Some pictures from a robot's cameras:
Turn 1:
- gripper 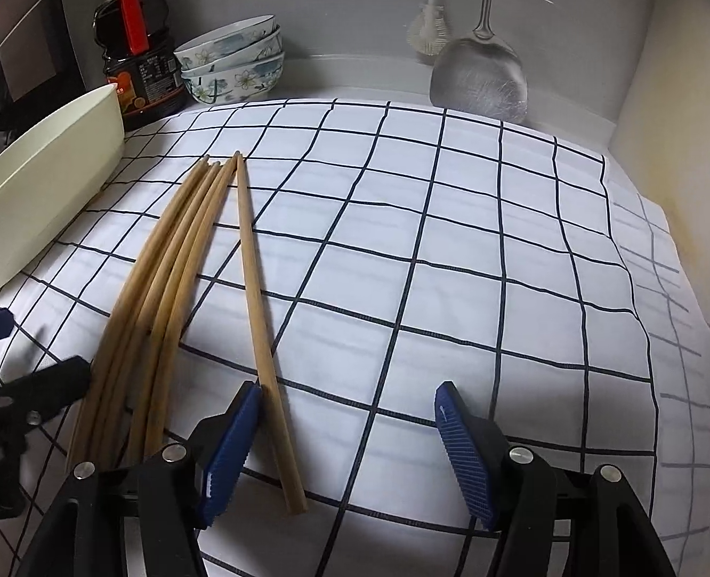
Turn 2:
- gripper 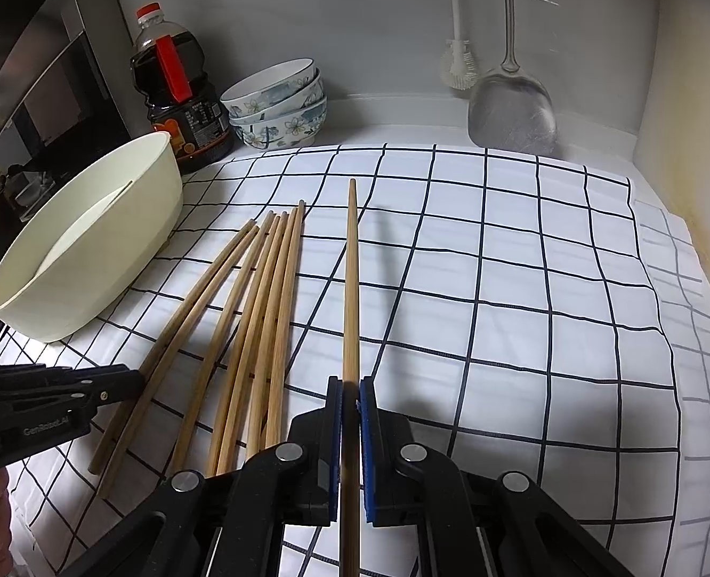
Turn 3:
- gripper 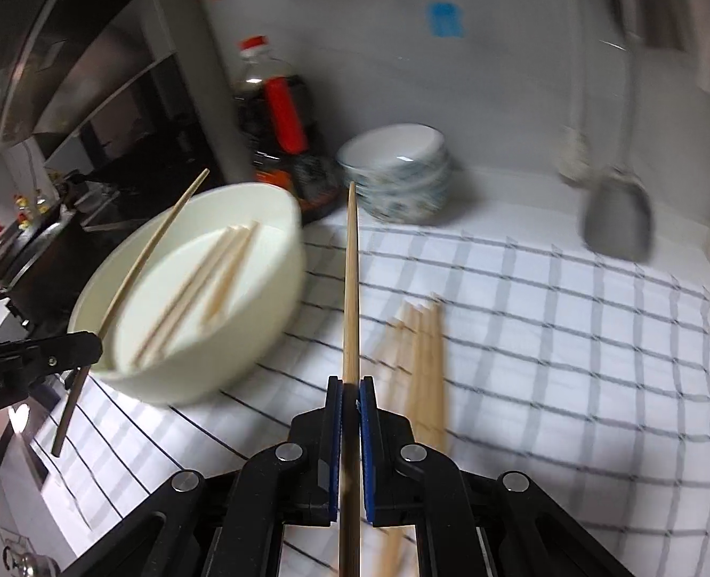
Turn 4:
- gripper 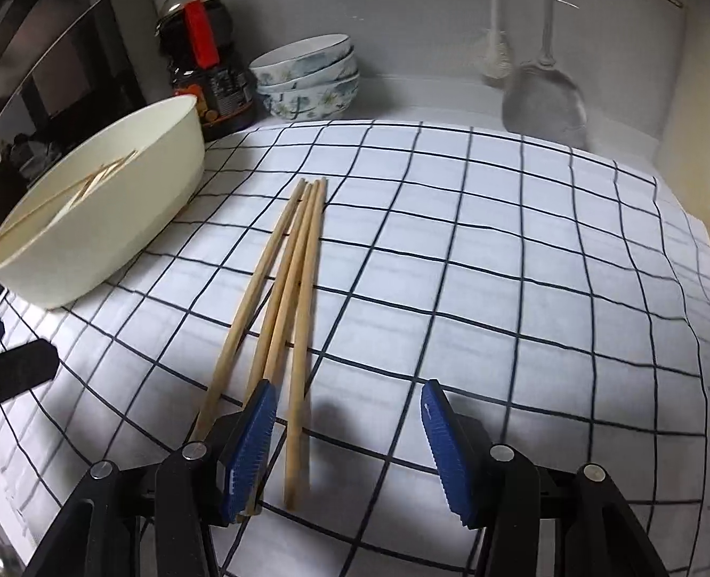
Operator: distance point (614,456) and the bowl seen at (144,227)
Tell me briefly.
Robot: Looks like 33.6 cm.
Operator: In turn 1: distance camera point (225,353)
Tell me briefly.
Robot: Looks like 13.2 cm.
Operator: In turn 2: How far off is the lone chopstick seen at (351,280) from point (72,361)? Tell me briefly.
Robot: Somewhere around 25.6 cm.
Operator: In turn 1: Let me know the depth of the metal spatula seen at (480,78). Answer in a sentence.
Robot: It's 23.3 cm away.
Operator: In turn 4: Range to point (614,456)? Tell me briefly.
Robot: Roughly 10.4 cm from the viewpoint.
